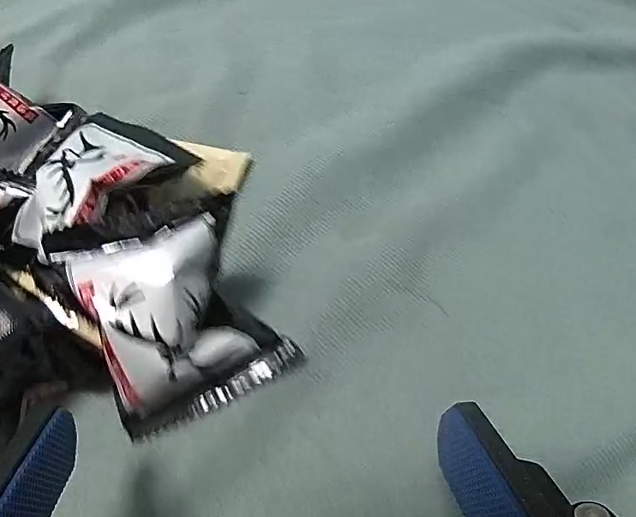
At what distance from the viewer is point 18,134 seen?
169mm

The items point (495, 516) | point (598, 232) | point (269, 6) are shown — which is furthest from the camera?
point (269, 6)

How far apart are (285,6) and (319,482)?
21.7 centimetres

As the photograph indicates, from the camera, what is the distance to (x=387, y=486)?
0.142 m

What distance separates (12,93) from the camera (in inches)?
6.65

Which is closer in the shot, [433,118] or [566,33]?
[433,118]

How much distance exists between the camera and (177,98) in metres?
0.209

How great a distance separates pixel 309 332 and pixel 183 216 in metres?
0.053

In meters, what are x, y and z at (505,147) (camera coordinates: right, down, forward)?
(0.079, -0.046, 0.208)

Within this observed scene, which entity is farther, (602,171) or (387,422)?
(602,171)

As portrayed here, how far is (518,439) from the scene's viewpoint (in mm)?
150

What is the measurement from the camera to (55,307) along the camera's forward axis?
0.445 feet

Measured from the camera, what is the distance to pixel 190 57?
22.2 cm

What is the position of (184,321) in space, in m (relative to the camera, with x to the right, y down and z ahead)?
(-0.034, 0.016, 0.134)

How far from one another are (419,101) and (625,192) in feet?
0.330

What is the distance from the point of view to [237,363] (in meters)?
0.145

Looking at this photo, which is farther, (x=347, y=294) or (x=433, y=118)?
(x=433, y=118)

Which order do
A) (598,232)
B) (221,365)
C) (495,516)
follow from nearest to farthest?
(495,516) → (221,365) → (598,232)

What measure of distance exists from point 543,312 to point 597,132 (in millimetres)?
106

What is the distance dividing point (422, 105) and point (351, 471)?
0.148 meters

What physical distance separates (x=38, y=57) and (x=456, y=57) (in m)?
0.202

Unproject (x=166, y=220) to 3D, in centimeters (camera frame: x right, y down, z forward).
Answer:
(-4.1, -1.0, 14.1)

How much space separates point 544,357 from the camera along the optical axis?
165mm
